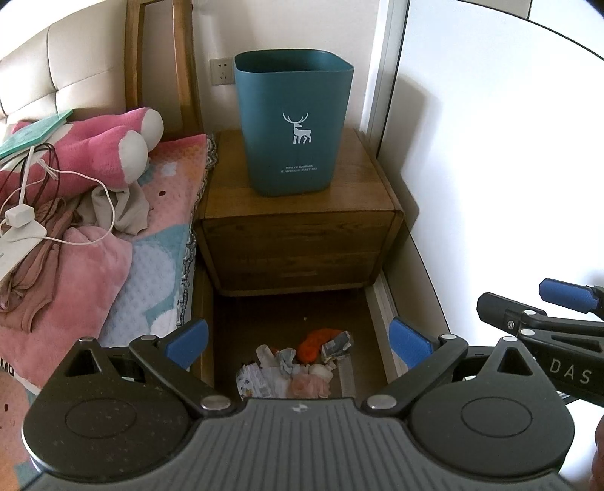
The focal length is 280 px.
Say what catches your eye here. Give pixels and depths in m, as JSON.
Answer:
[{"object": "nightstand", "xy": [298, 234], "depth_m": 0.680}, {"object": "floor", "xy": [264, 321], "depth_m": 0.952}, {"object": "blue bin", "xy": [295, 128], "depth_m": 0.486}]

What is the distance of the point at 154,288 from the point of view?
468mm

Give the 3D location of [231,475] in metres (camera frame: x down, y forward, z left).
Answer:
(0.040, 0.037, 0.012)

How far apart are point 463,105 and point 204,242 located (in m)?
0.660

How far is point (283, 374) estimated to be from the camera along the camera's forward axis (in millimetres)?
802

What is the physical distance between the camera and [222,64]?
65.0cm

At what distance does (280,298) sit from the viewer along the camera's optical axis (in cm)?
100.5

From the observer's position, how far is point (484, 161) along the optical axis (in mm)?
416

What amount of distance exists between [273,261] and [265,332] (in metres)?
0.305

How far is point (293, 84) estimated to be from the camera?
0.409m

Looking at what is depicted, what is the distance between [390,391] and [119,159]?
539 millimetres

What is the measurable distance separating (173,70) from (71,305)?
610 millimetres

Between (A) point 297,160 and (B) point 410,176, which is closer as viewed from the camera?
(A) point 297,160

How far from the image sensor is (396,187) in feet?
2.670

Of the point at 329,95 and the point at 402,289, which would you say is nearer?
the point at 329,95

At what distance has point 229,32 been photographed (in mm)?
574

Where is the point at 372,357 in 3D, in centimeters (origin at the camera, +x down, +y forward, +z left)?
(36.0, 89.0, -24.9)

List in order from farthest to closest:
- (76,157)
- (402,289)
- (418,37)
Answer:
(402,289), (418,37), (76,157)
